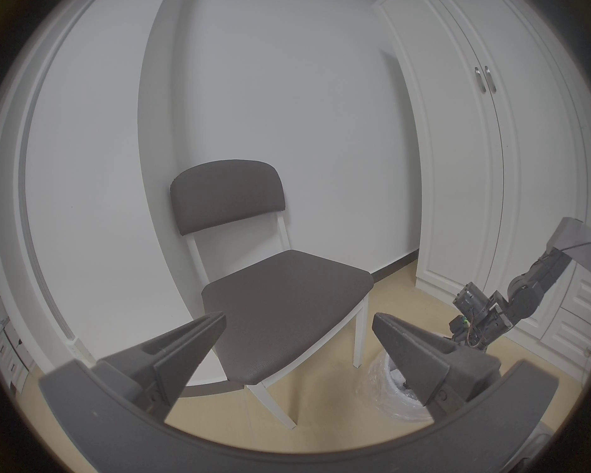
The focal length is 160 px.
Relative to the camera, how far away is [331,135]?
26.34 inches

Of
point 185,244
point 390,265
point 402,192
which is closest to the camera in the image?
point 185,244

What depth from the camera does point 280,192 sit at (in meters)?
0.599

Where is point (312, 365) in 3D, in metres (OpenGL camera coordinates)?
(0.067, -0.529, -0.557)

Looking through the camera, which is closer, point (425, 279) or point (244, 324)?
point (244, 324)

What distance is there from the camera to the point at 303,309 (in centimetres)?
31.3

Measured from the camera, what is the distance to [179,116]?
44.1cm

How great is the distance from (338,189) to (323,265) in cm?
43.0

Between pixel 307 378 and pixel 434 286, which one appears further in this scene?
pixel 434 286

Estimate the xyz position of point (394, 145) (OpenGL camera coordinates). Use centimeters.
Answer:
(60.4, 55.5, -81.1)

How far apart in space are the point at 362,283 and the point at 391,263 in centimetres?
84.3

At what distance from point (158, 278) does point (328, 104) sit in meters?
0.925

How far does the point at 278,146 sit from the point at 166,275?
0.593m

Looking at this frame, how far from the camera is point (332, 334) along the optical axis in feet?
1.069

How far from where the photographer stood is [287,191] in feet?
2.186

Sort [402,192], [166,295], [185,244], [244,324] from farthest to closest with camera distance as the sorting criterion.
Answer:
[402,192] > [185,244] > [166,295] > [244,324]

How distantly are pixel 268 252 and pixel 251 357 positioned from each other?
492mm

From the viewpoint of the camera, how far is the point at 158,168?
1.103ft

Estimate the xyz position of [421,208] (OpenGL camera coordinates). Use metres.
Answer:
(0.958, 0.215, -1.036)

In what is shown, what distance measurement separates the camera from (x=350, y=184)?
76.2 cm

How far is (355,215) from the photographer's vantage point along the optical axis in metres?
0.818

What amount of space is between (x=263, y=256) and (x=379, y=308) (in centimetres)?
68.2

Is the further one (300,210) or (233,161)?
(300,210)
